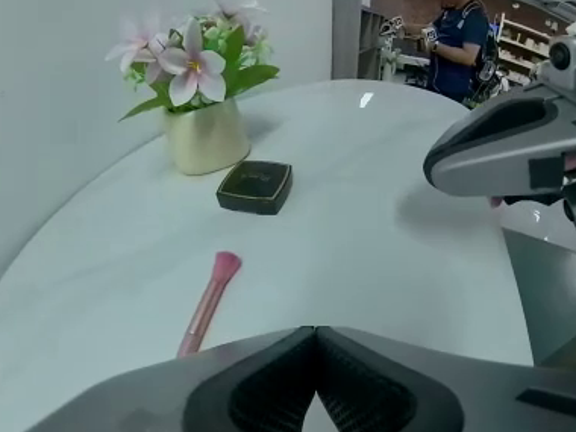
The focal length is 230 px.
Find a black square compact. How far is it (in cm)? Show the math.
Pixel: (255, 188)
Opposite edges: (221, 182), (288, 191)
Apparent span = √((288 − 221)² + (191 − 182)²) = 68 px
Actual span ≈ 6.6 cm
Depth = focal length × actual span / apparent span = 230 × 6.6 / 68 = 22.3 cm
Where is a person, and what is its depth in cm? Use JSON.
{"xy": [455, 34], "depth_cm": 112.6}
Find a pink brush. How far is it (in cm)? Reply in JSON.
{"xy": [209, 300], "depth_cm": 15.1}
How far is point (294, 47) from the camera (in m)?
0.687
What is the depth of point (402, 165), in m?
0.267
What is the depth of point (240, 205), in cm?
20.8
